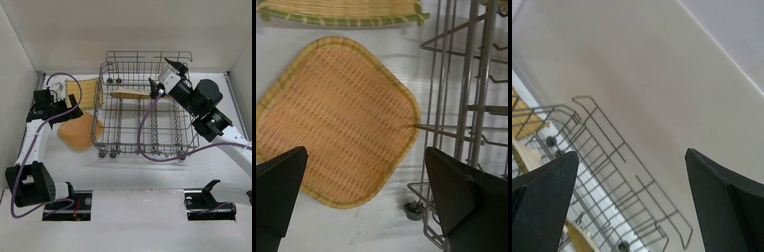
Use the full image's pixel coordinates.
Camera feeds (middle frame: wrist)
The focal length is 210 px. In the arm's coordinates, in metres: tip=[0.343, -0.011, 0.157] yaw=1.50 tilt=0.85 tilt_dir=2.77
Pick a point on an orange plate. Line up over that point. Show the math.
Orange plate: at (333, 121)
Going straight down, the gripper lands at: (338, 132)
Error right in the image ≈ -0.007 m
Error up in the image ≈ 0.016 m
Image right, in the arm's axes = (cos(yaw), sin(yaw)) = (cos(1.50), sin(1.50)) = (0.071, 0.997)
Image up, in the arm's axes = (-sin(yaw), cos(yaw)) = (-0.997, 0.071)
Move = error right × image right + error up × image up = -0.007 × (0.071, 0.997) + 0.016 × (-0.997, 0.071) = (-0.016, -0.006) m
Target = tip + move = (0.343, -0.011) + (-0.016, -0.006) = (0.327, -0.017) m
Distance to move = √((-0.016)² + (-0.006)²) = 0.017 m
Lined up to begin with (within 0.02 m)? 0.017 < 0.02, so yes
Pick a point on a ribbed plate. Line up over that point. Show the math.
Ribbed plate: at (338, 11)
Going straight down, the gripper lands at: (338, 132)
Error right in the image ≈ 0.001 m
Error up in the image ≈ 0.157 m
Image right, in the arm's axes = (cos(yaw), sin(yaw)) = (cos(1.50), sin(1.50)) = (0.071, 0.997)
Image up, in the arm's axes = (-sin(yaw), cos(yaw)) = (-0.997, 0.071)
Move = error right × image right + error up × image up = 0.001 × (0.071, 0.997) + 0.157 × (-0.997, 0.071) = (-0.156, 0.012) m
Target = tip + move = (0.343, -0.011) + (-0.156, 0.012) = (0.187, 0.001) m
Distance to move = √((-0.156)² + 0.012²) = 0.156 m
Lined up to begin with (within 0.02 m)? 0.156 ≥ 0.02, so no
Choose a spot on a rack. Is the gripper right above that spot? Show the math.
Rack: at (467, 105)
Going straight down, the gripper lands at: (338, 132)
Error right in the image ≈ 0.100 m
Error up in the image ≈ 0.034 m
Image right, in the arm's axes = (cos(yaw), sin(yaw)) = (cos(1.50), sin(1.50)) = (0.071, 0.997)
Image up, in the arm's axes = (-sin(yaw), cos(yaw)) = (-0.997, 0.071)
Move = error right × image right + error up × image up = 0.100 × (0.071, 0.997) + 0.034 × (-0.997, 0.071) = (-0.027, 0.102) m
Target = tip + move = (0.343, -0.011) + (-0.027, 0.102) = (0.316, 0.091) m
Distance to move = √((-0.027)² + 0.102²) = 0.106 m
Lined up (within 0.02 m)? 0.106 ≥ 0.02, so no
